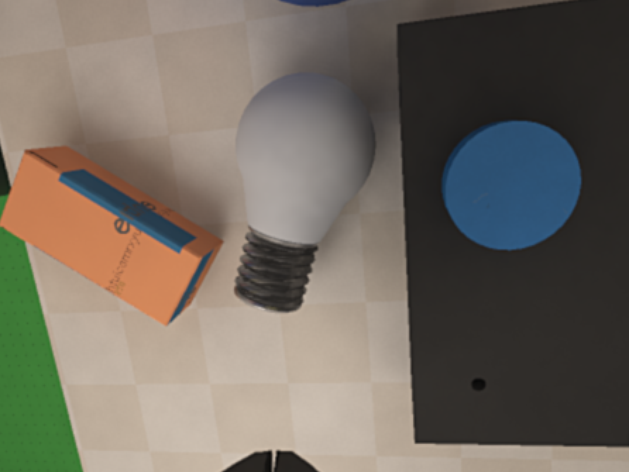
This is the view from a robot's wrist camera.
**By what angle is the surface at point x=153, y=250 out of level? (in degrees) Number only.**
0

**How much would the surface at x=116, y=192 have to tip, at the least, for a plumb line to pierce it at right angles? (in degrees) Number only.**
90

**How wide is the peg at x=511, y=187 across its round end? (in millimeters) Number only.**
32

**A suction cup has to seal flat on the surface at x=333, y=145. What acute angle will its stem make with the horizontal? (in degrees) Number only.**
59

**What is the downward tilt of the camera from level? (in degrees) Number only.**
75

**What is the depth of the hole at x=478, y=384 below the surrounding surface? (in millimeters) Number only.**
6

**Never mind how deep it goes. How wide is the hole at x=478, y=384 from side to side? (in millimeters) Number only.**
4

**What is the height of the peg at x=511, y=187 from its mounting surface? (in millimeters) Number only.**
11

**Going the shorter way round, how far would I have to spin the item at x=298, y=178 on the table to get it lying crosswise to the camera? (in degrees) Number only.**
75

